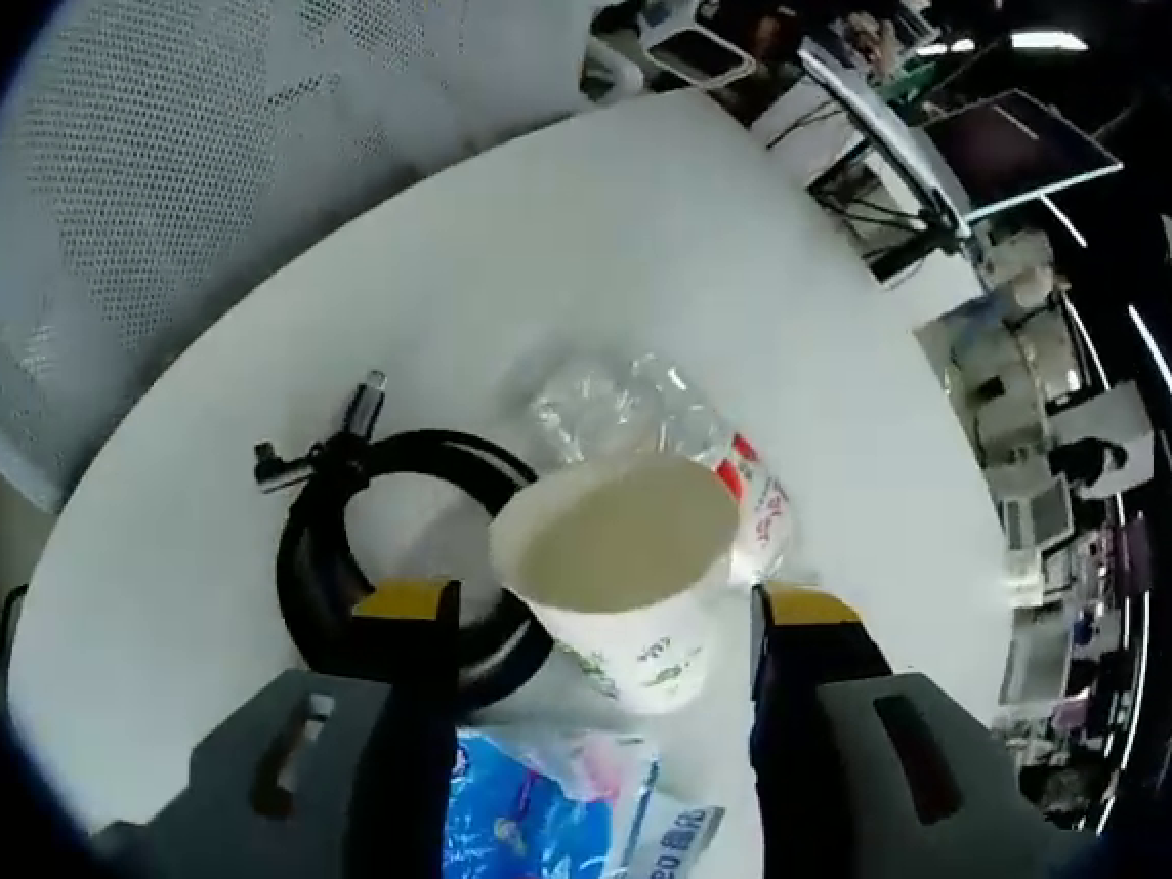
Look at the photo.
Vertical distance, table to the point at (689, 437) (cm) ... 5.0
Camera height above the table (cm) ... 17.3
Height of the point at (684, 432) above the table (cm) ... 4.8
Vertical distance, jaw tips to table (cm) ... 5.5
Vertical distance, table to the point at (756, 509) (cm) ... 5.6
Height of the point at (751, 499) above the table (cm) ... 5.6
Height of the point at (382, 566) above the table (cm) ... 0.0
